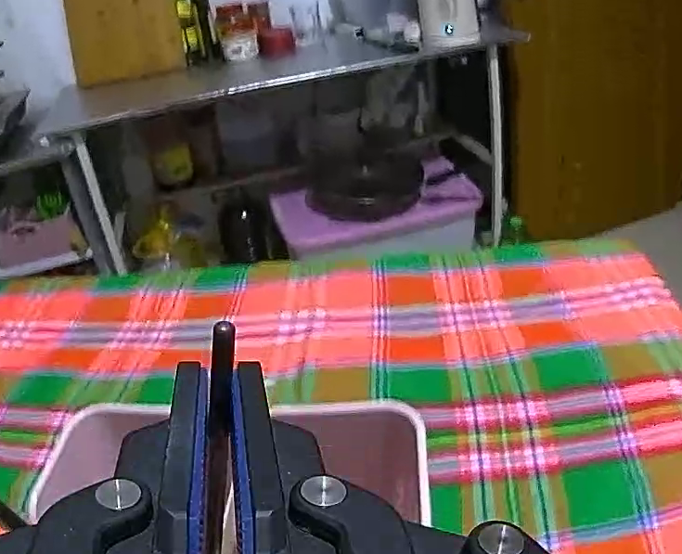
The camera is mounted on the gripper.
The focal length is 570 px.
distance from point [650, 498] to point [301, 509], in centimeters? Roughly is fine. about 32 cm
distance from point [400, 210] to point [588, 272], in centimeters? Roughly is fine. about 95 cm
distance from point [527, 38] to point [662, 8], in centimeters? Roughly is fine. about 68 cm
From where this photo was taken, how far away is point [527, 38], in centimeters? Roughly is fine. about 129 cm
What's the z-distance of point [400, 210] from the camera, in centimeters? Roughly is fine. about 145 cm
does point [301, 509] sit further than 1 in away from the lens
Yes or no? yes
